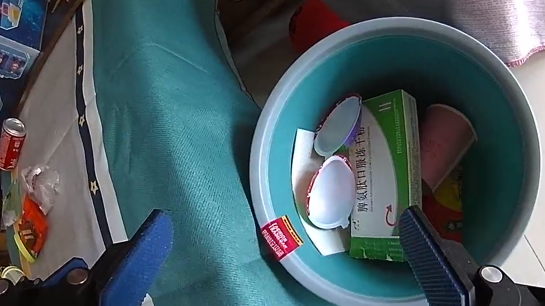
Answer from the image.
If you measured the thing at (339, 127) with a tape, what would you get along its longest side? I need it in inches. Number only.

2.7

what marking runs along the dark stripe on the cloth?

Small light-coloured stars are spaced along the dark stripe.

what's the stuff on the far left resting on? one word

Tablecloth

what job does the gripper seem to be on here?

It looks like it's putting trash into a bin or picking items out of it.

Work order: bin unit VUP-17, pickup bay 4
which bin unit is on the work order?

Unit VUP-17

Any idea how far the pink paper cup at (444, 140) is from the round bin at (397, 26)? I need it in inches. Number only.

5.4

